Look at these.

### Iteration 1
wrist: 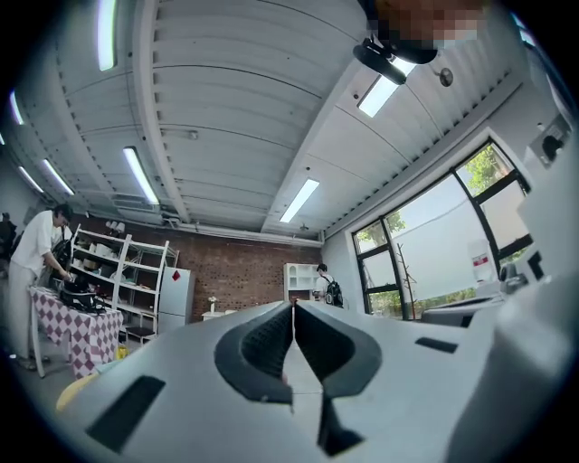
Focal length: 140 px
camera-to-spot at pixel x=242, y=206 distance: 2.77 metres
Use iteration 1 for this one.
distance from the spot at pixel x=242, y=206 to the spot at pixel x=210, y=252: 1.38 metres
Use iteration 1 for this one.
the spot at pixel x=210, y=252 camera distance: 2.94 metres

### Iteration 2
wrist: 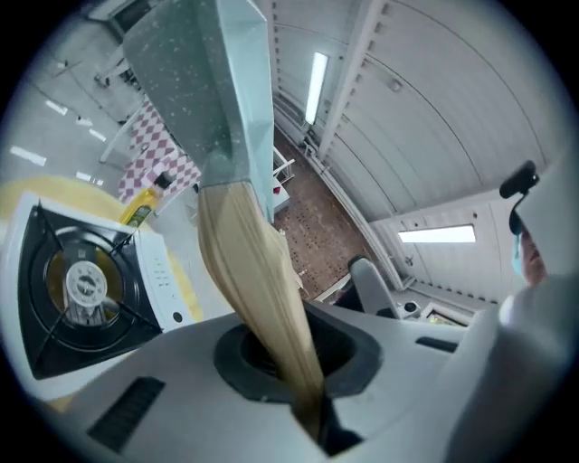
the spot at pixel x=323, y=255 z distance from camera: 2.98 metres
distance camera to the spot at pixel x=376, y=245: 2.68 metres
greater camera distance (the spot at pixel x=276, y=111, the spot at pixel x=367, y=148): The spot at pixel x=276, y=111
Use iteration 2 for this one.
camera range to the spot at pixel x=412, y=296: 2.30 metres
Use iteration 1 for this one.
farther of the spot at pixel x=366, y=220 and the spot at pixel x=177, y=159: The spot at pixel x=366, y=220
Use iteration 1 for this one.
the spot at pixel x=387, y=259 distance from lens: 2.52 metres
